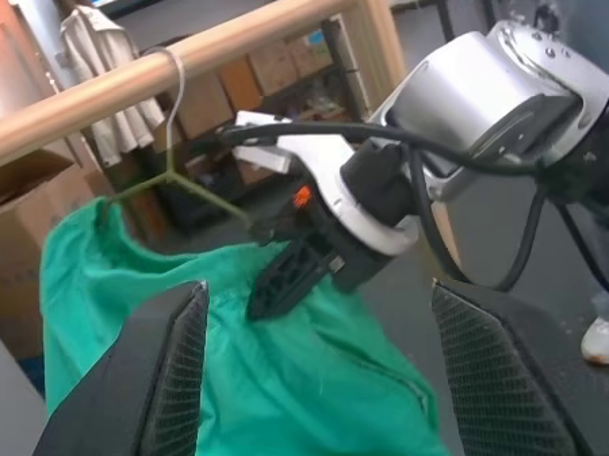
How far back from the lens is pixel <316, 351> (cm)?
33.3 cm
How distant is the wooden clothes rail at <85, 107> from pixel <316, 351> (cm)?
22.9 cm
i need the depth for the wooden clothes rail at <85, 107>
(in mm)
365 mm
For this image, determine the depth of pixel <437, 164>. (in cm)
27.4 cm
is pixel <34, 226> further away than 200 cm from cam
no
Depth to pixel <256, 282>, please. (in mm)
326 mm
